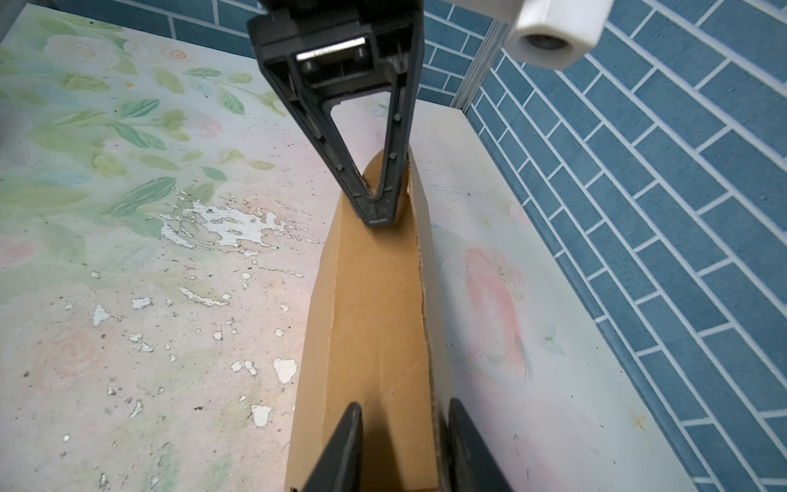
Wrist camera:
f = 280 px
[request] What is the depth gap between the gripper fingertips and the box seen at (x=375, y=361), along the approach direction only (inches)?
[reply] Roughly 1.0 in ahead of the tips.
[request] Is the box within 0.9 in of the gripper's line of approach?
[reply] Yes.
